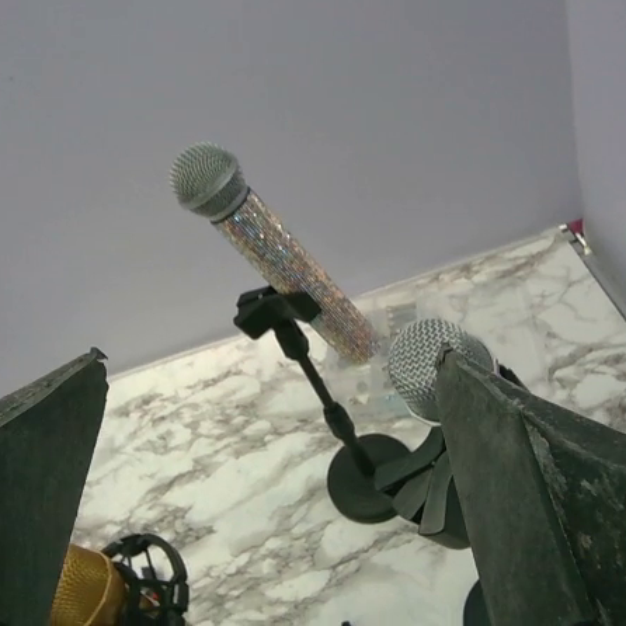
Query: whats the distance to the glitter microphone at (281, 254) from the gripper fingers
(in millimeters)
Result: 270 mm, roughly.
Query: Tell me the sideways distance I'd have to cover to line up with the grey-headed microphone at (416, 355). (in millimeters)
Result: Roughly 63 mm right for the grey-headed microphone at (416, 355).
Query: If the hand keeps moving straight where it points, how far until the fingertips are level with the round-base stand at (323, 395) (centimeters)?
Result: The round-base stand at (323, 395) is 19.1 cm ahead.
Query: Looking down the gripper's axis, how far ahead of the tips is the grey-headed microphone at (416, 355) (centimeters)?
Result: About 5.8 cm along the axis.
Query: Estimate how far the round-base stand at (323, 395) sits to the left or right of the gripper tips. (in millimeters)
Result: I'd say 39 mm right.
